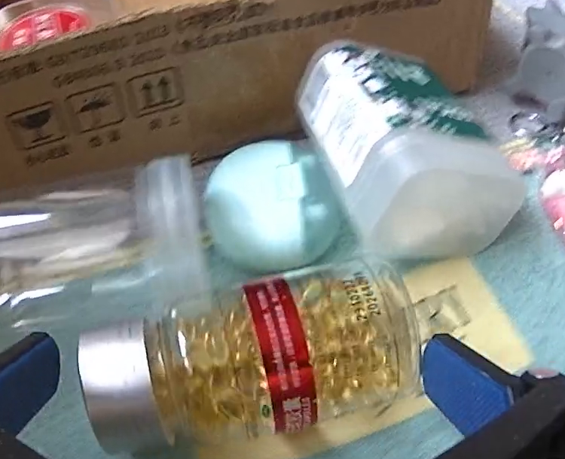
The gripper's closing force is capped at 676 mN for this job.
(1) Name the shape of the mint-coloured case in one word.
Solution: Round
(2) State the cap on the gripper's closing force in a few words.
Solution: 676 mN
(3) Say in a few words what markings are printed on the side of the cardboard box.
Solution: Black handling symbols and text
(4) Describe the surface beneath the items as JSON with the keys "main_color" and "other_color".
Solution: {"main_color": "light blue-green", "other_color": "pale yellow"}
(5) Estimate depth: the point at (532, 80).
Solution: approximately 265 mm
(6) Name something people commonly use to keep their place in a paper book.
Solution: A bookmark
